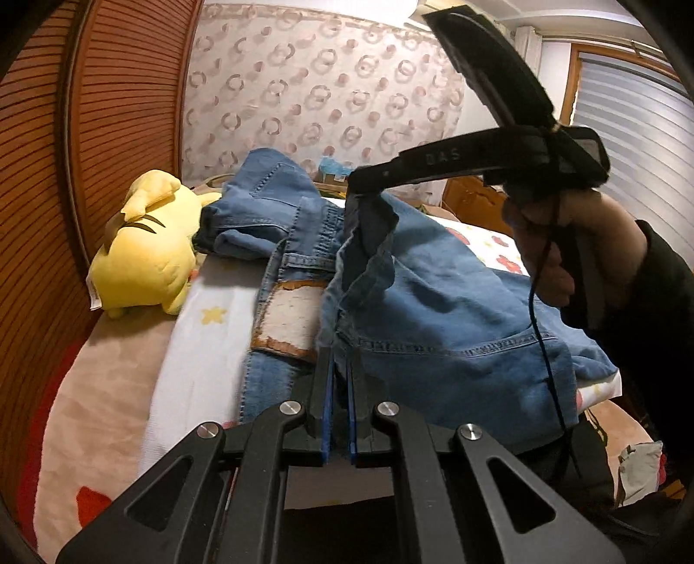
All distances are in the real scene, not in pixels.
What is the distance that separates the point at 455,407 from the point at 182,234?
1.805ft

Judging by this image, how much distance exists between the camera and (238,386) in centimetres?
17.2

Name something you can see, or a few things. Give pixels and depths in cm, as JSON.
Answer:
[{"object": "yellow plush toy", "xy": [143, 256], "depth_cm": 36.6}]

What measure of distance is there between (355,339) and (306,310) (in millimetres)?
40

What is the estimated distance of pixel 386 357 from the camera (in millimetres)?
179

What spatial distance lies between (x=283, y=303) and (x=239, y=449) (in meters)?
0.14

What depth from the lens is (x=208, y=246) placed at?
256 millimetres

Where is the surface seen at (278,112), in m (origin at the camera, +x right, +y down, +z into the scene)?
(-0.432, -1.273, 1.563)

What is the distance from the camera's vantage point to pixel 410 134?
1.78 m

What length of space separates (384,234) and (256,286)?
137 millimetres

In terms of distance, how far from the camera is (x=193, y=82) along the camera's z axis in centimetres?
124.8

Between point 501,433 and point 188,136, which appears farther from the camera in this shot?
point 188,136

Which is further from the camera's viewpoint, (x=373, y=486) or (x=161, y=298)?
(x=161, y=298)

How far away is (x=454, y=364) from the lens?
0.18m

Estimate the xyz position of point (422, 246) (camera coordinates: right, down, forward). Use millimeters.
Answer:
(92, -51, 286)

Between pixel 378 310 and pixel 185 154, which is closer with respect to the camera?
pixel 378 310

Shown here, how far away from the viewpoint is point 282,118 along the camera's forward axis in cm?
160.1

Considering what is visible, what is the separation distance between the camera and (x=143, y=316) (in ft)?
1.47
